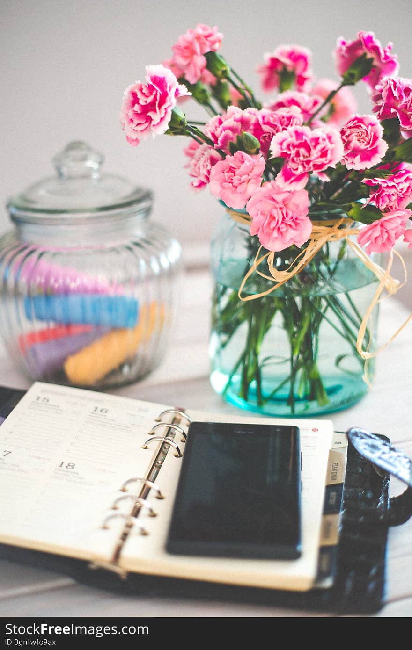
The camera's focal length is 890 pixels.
Question: Depth-wise, which is further back, the black smartphone at [239, 492] or the glass mason jar vase at [288, 328]?
Answer: glass mason jar vase

Question: Could you check which is nearer to the camera, the notebook page at [229, 566] or the glass jar lid at [78, 192]?
Answer: notebook page

Question: For this image, determine the depth of the spot at [279, 343]. [centimeters] Number only.
Answer: 57.3

Question: Which is closer to where the photo was taken from, the spot at [29, 11] or the raffia ribbon bow at [309, 253]?
Answer: raffia ribbon bow at [309, 253]

